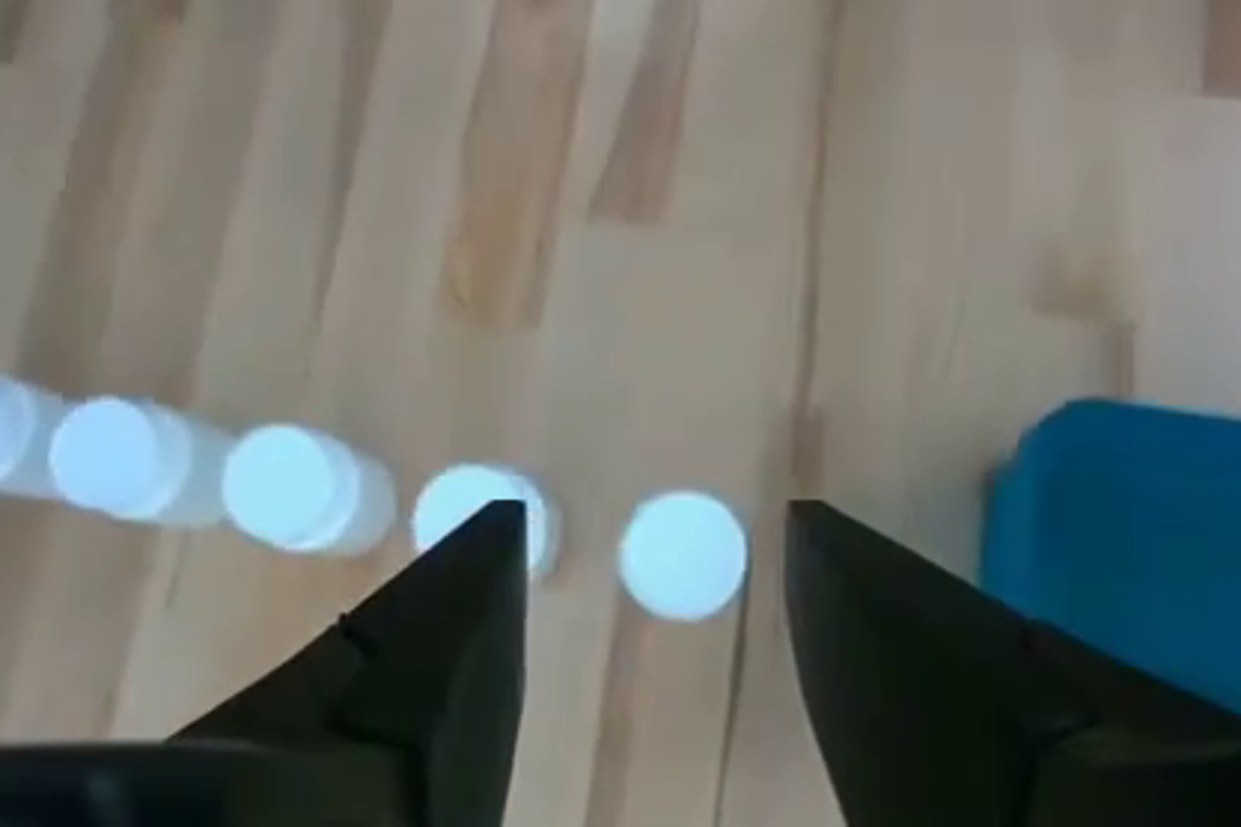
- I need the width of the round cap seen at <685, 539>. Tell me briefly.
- Best guess: 3.7 centimeters.
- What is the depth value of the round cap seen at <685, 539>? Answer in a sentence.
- The round cap seen at <685, 539> sits about 28.8 centimeters away.
